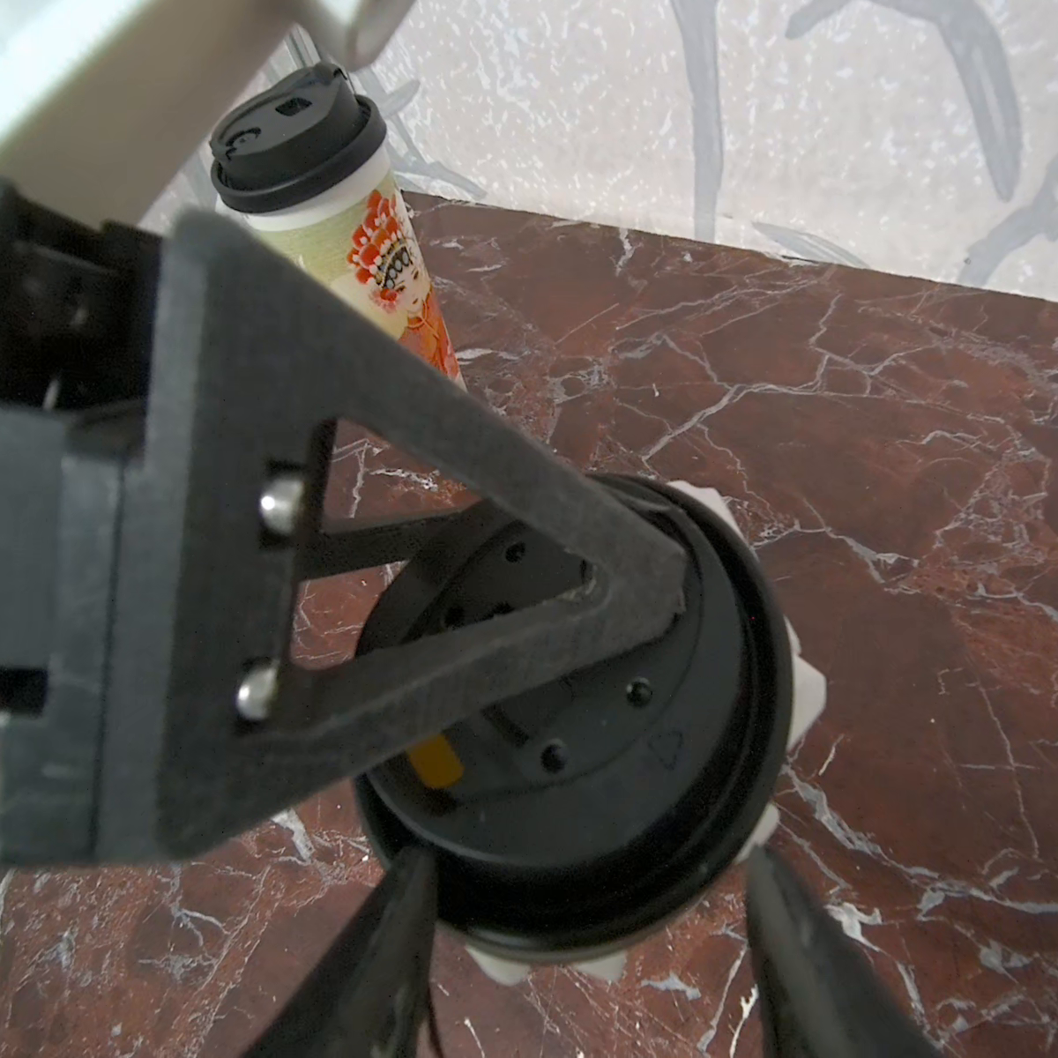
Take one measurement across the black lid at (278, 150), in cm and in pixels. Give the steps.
Real size ≈ 8.4 cm
Opposite edges: (216, 189), (364, 98)
Size in pixels = √((364 − 216)² + (189 − 98)²) = 174 px
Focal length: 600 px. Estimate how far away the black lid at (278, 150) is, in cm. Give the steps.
Distance from the camera = focal length × real size ÷ size in pixels = 600 × 8.4 ÷ 174 = 29.0 cm
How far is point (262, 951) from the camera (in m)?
0.262
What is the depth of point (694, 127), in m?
0.454
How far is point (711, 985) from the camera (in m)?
0.226
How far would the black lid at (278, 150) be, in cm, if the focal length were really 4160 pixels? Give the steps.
Distance from the camera = focal length × real size ÷ size in pixels = 4160 × 8.4 ÷ 174 = 200.8 cm
